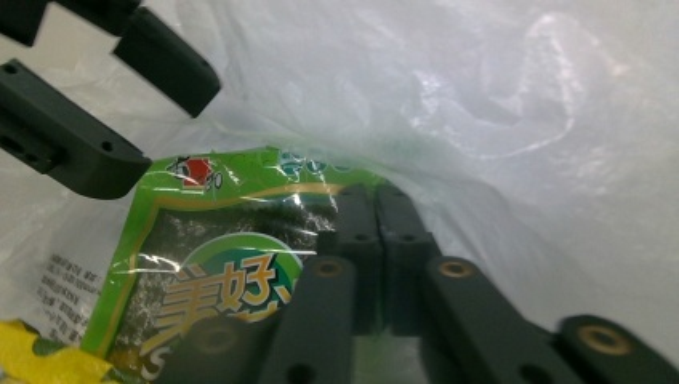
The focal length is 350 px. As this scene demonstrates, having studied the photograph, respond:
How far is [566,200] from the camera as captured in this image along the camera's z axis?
0.425ft

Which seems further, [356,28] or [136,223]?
[356,28]

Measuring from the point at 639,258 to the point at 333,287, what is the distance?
10.9 cm

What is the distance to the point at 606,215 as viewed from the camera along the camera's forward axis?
0.122 metres

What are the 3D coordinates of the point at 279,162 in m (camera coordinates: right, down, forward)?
(-0.021, -0.010, 0.124)

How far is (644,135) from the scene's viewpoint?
12.6 centimetres

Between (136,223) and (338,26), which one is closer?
(136,223)

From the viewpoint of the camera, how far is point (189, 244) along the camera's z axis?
0.114 m

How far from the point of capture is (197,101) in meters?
0.156

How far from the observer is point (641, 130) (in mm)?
127

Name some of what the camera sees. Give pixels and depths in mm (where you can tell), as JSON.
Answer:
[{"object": "green seaweed packet", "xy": [220, 232], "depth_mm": 112}, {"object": "bag film", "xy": [481, 120]}]

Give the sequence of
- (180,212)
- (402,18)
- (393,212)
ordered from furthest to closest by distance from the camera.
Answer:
(402,18), (180,212), (393,212)

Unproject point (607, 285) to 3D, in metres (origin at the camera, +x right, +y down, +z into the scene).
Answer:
(0.089, 0.031, 0.114)

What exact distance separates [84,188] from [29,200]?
129 millimetres

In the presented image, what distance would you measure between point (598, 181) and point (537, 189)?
0.020 metres

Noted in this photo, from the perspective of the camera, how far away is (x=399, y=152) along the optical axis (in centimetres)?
15.2

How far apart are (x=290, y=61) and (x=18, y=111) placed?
4.77 inches

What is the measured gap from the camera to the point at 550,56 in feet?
0.492
